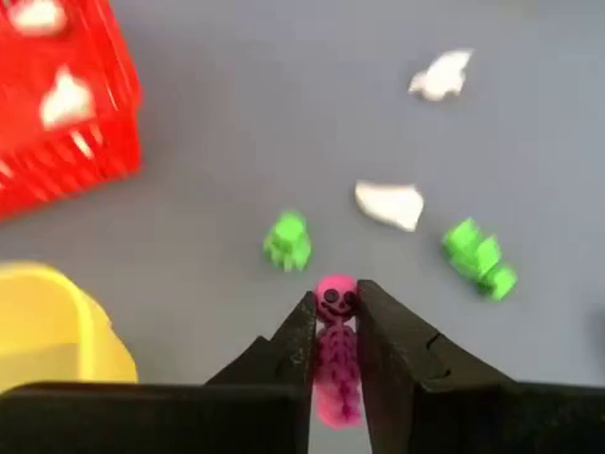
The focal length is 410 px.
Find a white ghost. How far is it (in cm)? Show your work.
Pixel: (392, 202)
Endpoints: (358, 203), (422, 209)
Size in the image = sqrt((422 - 358)**2 + (209 - 203)**2) = 64 px
Physical size ~ 2.9 cm
Distance from the camera = focal length * physical size / size in the image = 410 * 2.9 / 64 = 18.6 cm
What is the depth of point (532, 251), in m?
0.189
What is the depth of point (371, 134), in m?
0.211
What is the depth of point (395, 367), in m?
0.063
